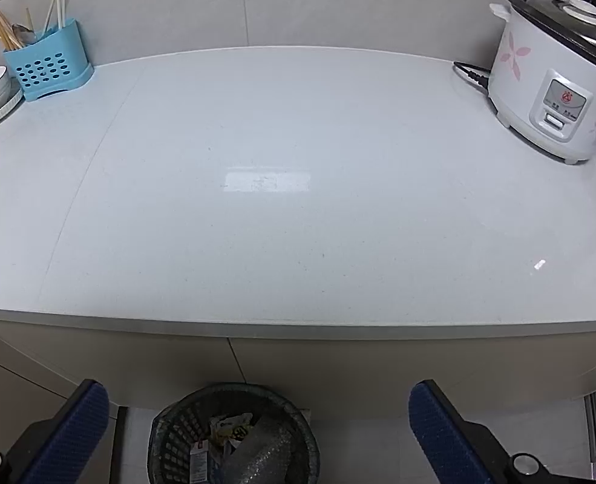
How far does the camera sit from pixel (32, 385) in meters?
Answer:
About 0.562 m.
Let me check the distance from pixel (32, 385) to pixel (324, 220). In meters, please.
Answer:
About 0.646 m.
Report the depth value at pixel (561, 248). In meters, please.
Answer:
About 0.398 m.
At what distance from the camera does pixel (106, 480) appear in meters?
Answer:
About 0.799 m.
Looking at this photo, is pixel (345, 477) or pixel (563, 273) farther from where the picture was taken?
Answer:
Pixel (345, 477).
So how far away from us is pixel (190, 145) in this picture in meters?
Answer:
About 0.476 m.
